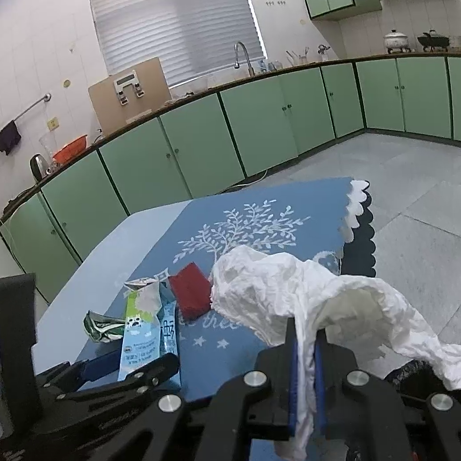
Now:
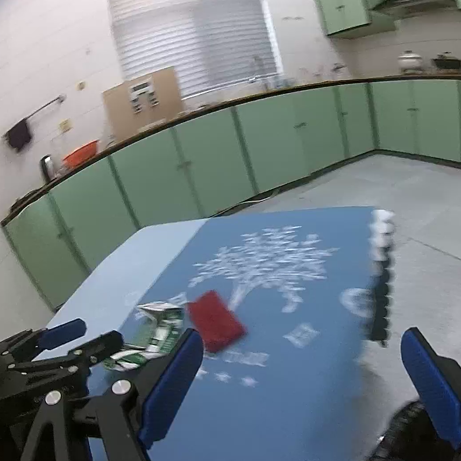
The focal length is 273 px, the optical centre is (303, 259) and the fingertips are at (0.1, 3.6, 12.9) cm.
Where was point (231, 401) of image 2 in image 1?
[207, 363]
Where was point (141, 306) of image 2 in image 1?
[127, 283]
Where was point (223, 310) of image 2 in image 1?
[201, 280]
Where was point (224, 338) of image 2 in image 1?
[201, 306]
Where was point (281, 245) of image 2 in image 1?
[258, 218]
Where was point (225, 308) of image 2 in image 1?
[204, 278]
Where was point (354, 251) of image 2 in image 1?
[326, 219]
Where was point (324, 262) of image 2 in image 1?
[295, 230]
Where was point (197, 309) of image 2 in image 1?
[178, 281]
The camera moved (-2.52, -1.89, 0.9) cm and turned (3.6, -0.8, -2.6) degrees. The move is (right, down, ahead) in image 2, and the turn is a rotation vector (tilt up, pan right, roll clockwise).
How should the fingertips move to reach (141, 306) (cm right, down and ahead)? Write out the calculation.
Same point in image 1: (127, 283)
Lens distortion: too large to triangulate
Depth by eye ≈ 29.0 cm
Right of the camera ≈ -20.0 cm
Down from the camera ≈ 5.8 cm
From the fingertips = (right, down, depth) − fingertips = (-20.0, 5.8, 29.0) − (0.1, 3.6, 12.9) = (-20.1, 2.2, 16.1) cm
Is that point where the fingertips would close? no
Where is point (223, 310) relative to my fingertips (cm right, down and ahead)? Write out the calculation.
Same point in image 1: (201, 280)
Lens distortion: too large to triangulate
Depth by eye ≈ 28.3 cm
Right of the camera ≈ -8.7 cm
Down from the camera ≈ 5.4 cm
From the fingertips = (right, down, depth) − fingertips = (-8.7, 5.4, 28.3) − (0.1, 3.6, 12.9) = (-8.8, 1.8, 15.4) cm
Is that point where the fingertips would close? no
